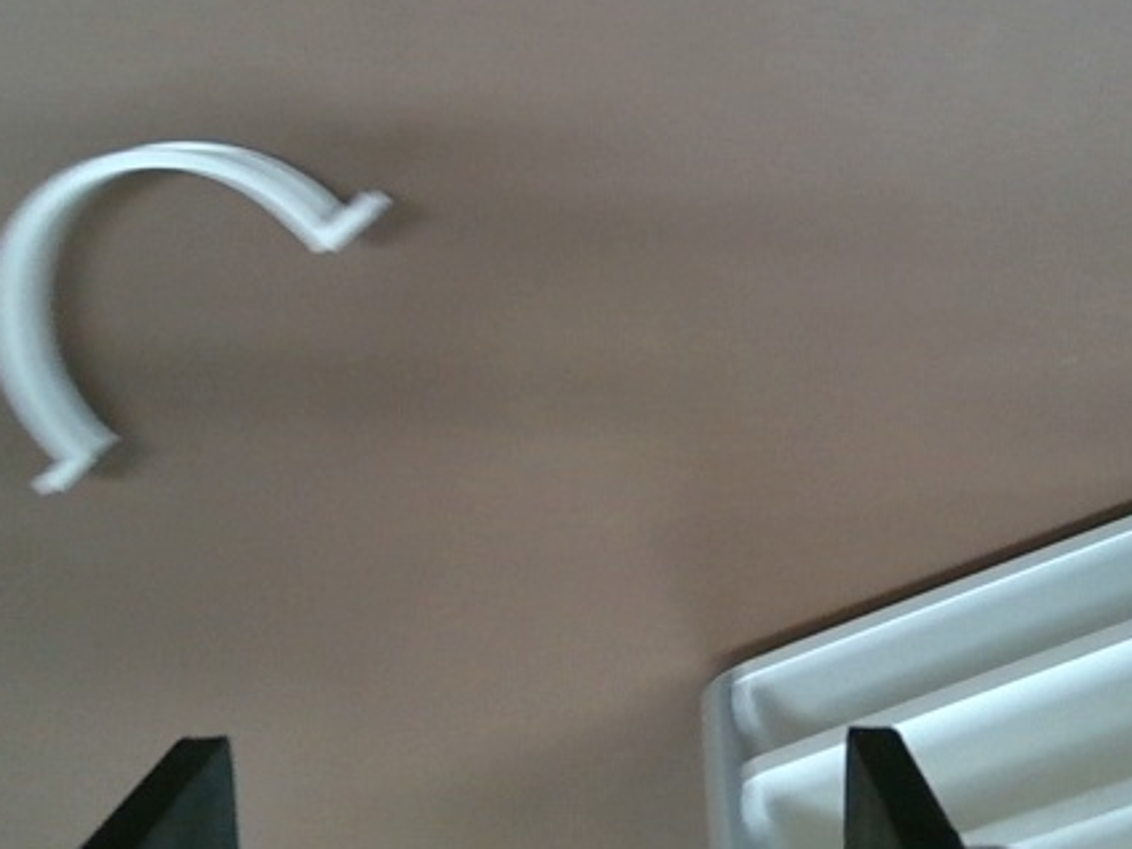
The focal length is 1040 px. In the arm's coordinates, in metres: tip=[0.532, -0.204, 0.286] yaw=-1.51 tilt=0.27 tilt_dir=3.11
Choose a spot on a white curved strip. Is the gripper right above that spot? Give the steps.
White curved strip: at (36, 383)
Where the gripper would land: (601, 266)
Gap right in the image ≈ -0.243 m
Gap up in the image ≈ -0.042 m
Image right, in the arm's axes = (cos(yaw), sin(yaw)) = (cos(-1.51), sin(-1.51)) = (0.061, -0.998)
Image up, in the arm's axes = (-sin(yaw), cos(yaw)) = (0.998, 0.061)
Move = gap right * image right + gap up * image up = -0.243 * (0.061, -0.998) + (-0.042) * (0.998, 0.061) = (-0.057, 0.240) m
Goal = tip + move = (0.532, -0.204) + (-0.057, 0.240) = (0.475, 0.036) m
Length of the move = sqrt((-0.057)^2 + 0.240^2) = 0.247 m
Lined up (within 0.02 m)? 0.247 >= 0.02, so no
